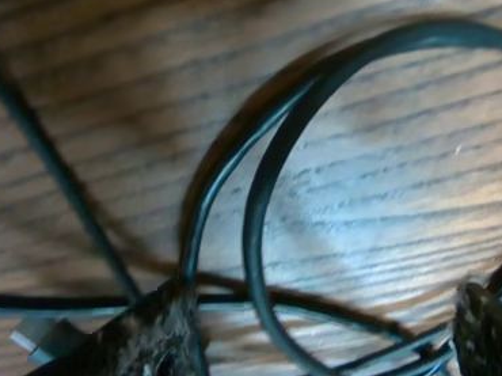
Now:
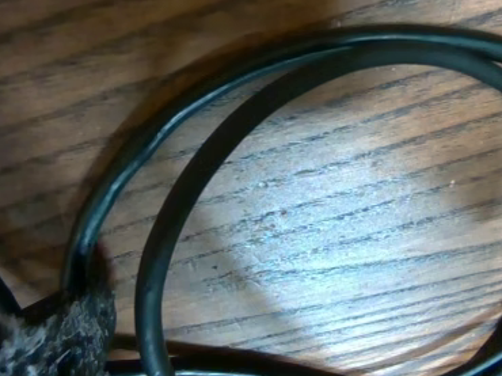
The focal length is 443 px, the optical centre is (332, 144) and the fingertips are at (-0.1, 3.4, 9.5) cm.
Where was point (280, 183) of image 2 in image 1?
[316, 146]
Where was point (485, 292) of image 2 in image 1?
[481, 247]
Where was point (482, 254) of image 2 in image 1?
[480, 213]
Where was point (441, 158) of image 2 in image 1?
[450, 127]
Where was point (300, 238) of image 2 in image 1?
[329, 194]
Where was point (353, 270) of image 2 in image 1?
[371, 224]
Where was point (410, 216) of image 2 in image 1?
[421, 177]
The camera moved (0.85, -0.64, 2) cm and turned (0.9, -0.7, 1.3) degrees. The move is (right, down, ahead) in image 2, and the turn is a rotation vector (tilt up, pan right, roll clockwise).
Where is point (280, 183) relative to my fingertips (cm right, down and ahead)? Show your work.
In image 1: (316, 146)
Lens distortion: small
Corrected for the turn = (316, 146) rotated by (-0.9, 0.7, -1.3) degrees = (322, 153)
Disparity in x = 322 - 280 = 42 px
Pixels from centre = 322 - 332 = -10 px
Depth = (focal length * move right - pixels from centre * move ahead) / disparity = (443 * 0.85 - (-10) * 2) / 42 = (376.55 - (-20)) / 42 = 396.55 / 42 = 9.4 cm
Right of the camera = (x - centre x) * depth / focal length = (280 - 332) * 9.4 / 443 = -1.1 cm
Down from the camera = (y - centre y) * depth / focal length = (183 - 144) * 9.4 / 443 = 0.8 cm
Offset = (right, down, depth) - fingertips = (-1.1, 0.8, 9.4) - (-0.1, 3.4, 9.5) = (-1.0, -2.6, -0.1) cm
Between the fingers? no
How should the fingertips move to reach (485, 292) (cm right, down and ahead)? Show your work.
In image 1: (481, 247)
Lens distortion: small
Corrected for the turn = (481, 247) rotated by (-0.9, 0.7, -1.3) degrees = (490, 251)
Disparity in y = 251 - 292 = -41 px
Pixels from centre = 251 - 144 = 107 px
Depth = (focal length * move down - pixels from centre * move ahead) / disparity = (443 * (-0.64) - 107 * 2) / (-41) = (-283.52 - 214) / (-41) = -497.52 / (-41) = 12.1 cm
Right of the camera = (x - centre x) * depth / focal length = (485 - 332) * 12.1 / 443 = 4.2 cm
Down from the camera = (y - centre y) * depth / focal length = (292 - 144) * 12.1 / 443 = 4.0 cm
Offset = (right, down, depth) - fingertips = (4.2, 4.0, 12.1) - (-0.1, 3.4, 9.5) = (4.3, 0.6, 2.6) cm
Between the fingers? no
